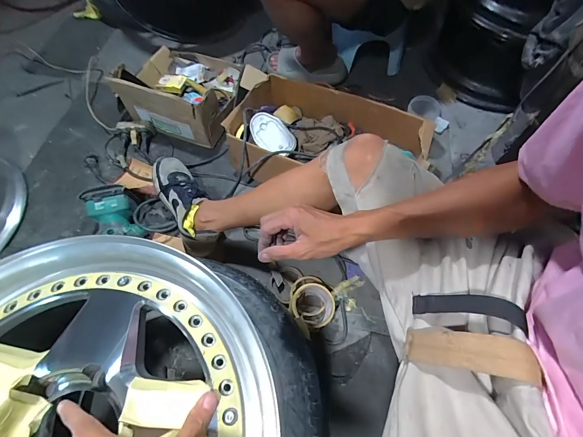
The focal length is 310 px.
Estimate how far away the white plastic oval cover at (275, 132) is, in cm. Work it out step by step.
Edge pixels: (249, 123), (296, 146)
Real size ≈ 14.0 cm
Apparent size = √((296 - 249)² + (146 - 123)²) = 52 px
Depth = focal length × real size / apparent size = 310 × 14.0 / 52 = 83.5 cm
